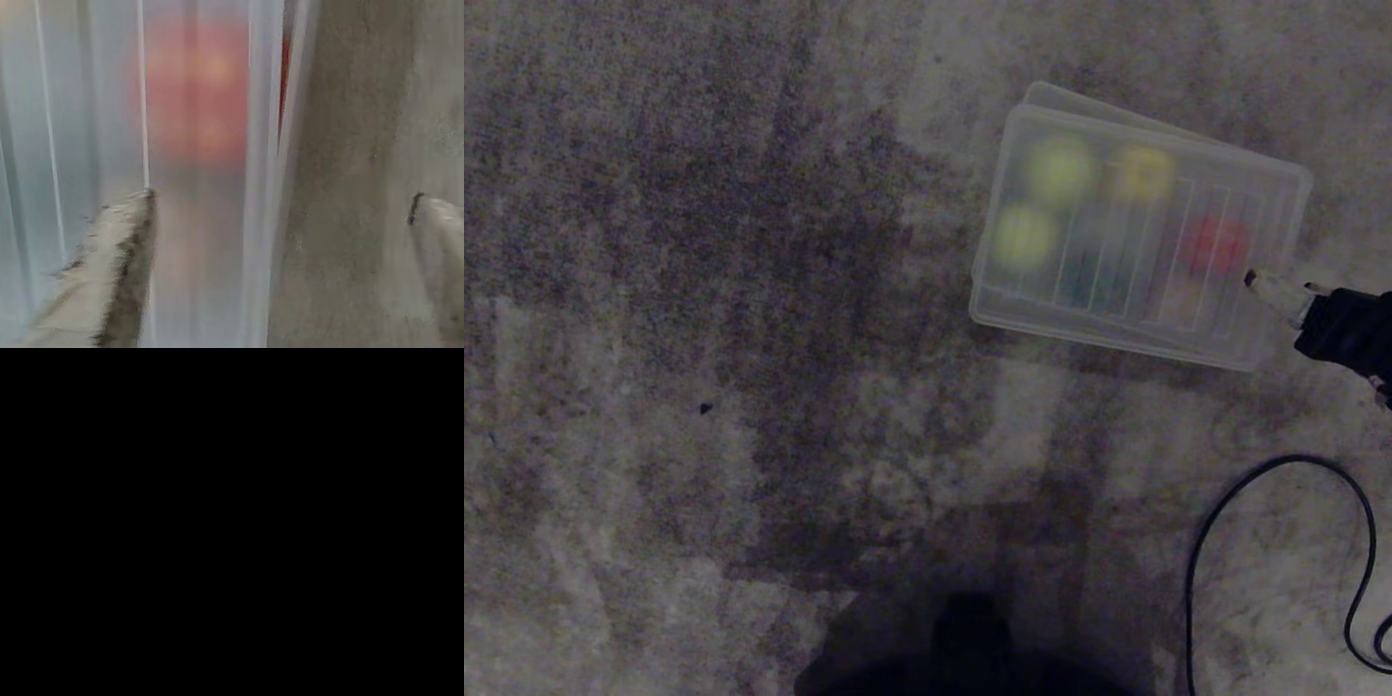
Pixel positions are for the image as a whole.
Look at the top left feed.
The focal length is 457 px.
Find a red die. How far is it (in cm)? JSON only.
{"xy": [197, 83], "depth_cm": 21.0}
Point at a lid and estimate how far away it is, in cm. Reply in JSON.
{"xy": [3, 153], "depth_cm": 25.3}
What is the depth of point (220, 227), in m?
0.23
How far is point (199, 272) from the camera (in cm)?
24.2
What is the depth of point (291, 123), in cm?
20.2
